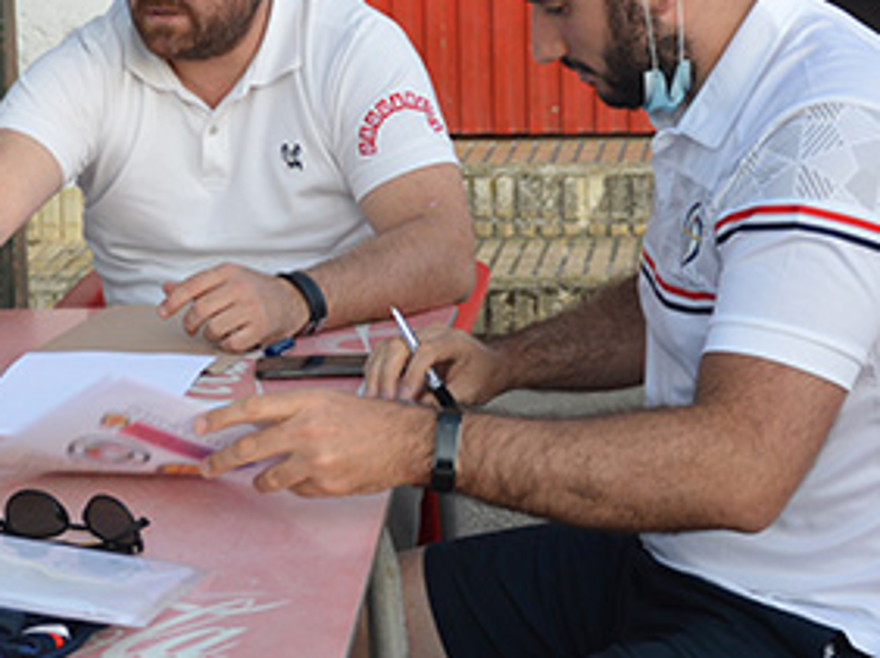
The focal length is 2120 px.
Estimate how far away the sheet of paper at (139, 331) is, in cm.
299.8
